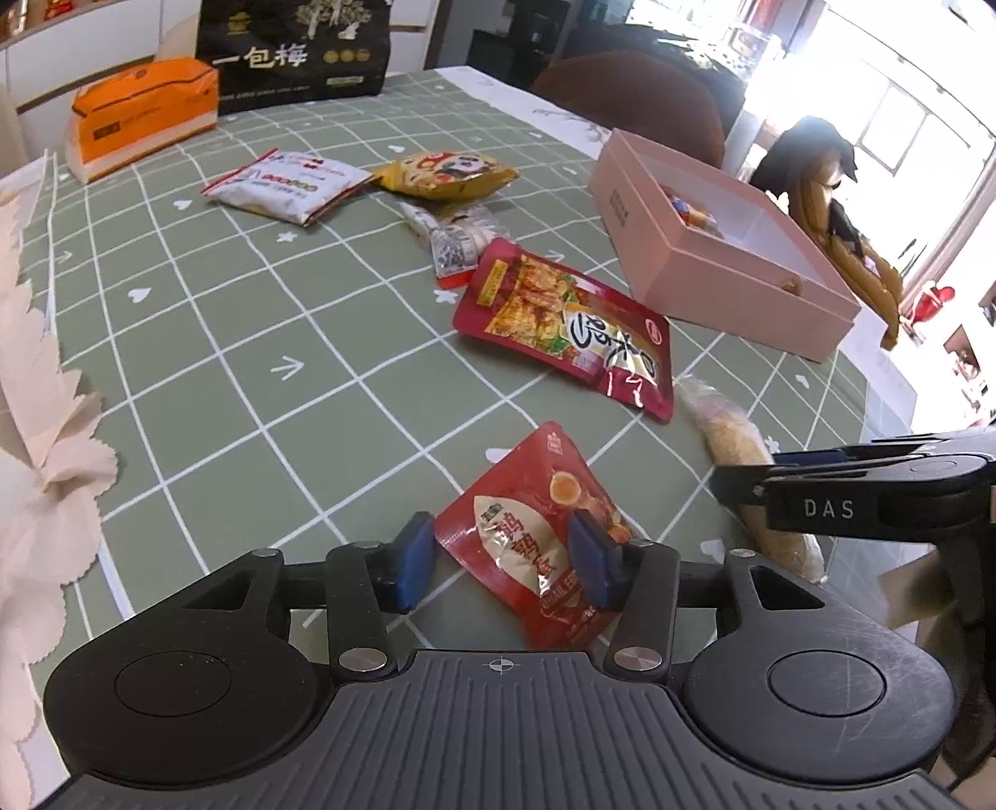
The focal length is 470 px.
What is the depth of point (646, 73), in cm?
86.0
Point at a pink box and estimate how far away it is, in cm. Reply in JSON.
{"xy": [731, 285], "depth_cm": 27.5}
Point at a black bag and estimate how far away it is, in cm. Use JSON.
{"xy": [274, 52], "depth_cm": 34.9}
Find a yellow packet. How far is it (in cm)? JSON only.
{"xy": [430, 176], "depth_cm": 27.7}
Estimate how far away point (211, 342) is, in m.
0.19
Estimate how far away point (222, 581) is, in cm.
7.8
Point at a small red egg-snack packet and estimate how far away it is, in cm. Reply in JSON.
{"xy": [523, 302], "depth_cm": 23.9}
